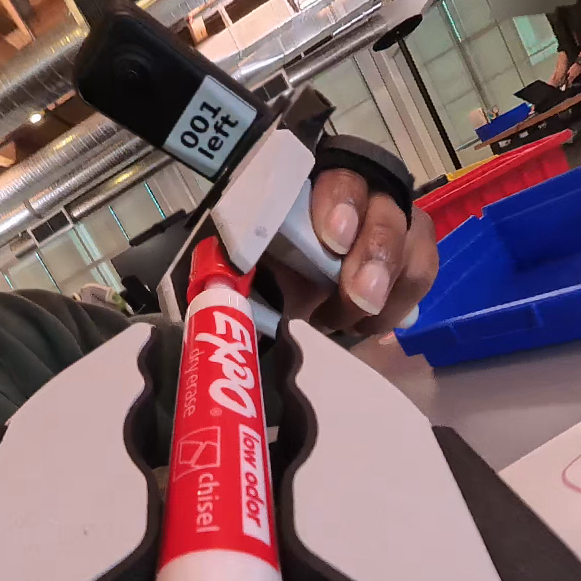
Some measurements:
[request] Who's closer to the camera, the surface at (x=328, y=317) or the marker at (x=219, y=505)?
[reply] The marker at (x=219, y=505).
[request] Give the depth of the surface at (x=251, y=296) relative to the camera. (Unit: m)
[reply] 0.206 m.
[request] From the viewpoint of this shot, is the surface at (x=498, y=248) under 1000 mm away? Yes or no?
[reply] Yes.
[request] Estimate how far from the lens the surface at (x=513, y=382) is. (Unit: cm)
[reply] 47.3 cm.
